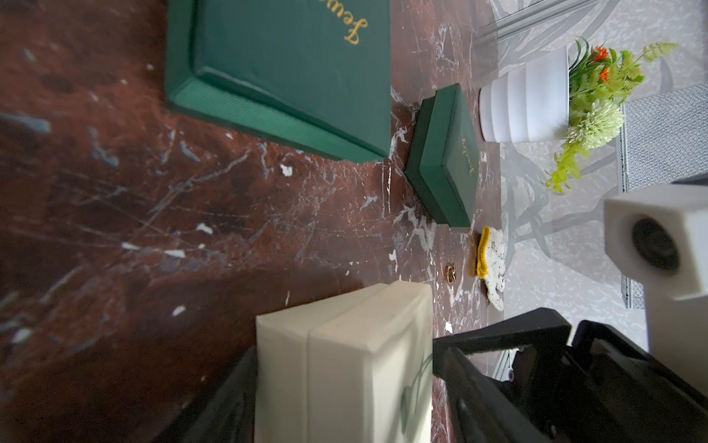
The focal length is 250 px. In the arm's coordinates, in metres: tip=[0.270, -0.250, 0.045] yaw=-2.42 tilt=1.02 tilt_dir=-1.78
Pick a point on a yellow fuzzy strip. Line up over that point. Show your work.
Yellow fuzzy strip: at (483, 271)
Spot straight below the gripper: (352, 361)
Error right in the picture ~ 0.357 m
Error up in the picture ~ -0.006 m (measured parallel to the ground, though from here the point appears above the landing spot)
Picture right, in the arm's axes = (cos(yaw), sin(yaw)) = (cos(-2.42), sin(-2.42)) = (-0.751, -0.661)
Picture up, in the arm's axes = (-sin(yaw), cos(yaw)) = (0.661, -0.751)
Move = error right * picture right + error up * picture up = 0.357 * (-0.751, -0.661) + (-0.006) * (0.661, -0.751) = (-0.272, -0.231) m
New position = tip + move = (0.270, -0.250) + (-0.272, -0.231) = (-0.002, -0.481) m
Distance to move = sqrt((-0.272)**2 + (-0.231)**2) = 0.357 m
Lined up before the move (within 0.02 m)? 0.357 >= 0.02, so no
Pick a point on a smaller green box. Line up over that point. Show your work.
Smaller green box: at (443, 160)
Spot straight below the gripper: (352, 361)
Error right in the picture ~ 0.102 m
Error up in the picture ~ 0.095 m
Picture right, in the arm's axes = (cos(yaw), sin(yaw)) = (cos(-2.42), sin(-2.42)) = (-0.751, -0.661)
Picture up, in the arm's axes = (-sin(yaw), cos(yaw)) = (0.661, -0.751)
Move = error right * picture right + error up * picture up = 0.102 * (-0.751, -0.661) + 0.095 * (0.661, -0.751) = (-0.014, -0.139) m
New position = tip + move = (0.270, -0.250) + (-0.014, -0.139) = (0.256, -0.389) m
Distance to move = sqrt((-0.014)**2 + (-0.139)**2) = 0.140 m
Lined up before the move (within 0.02 m)? 0.140 >= 0.02, so no
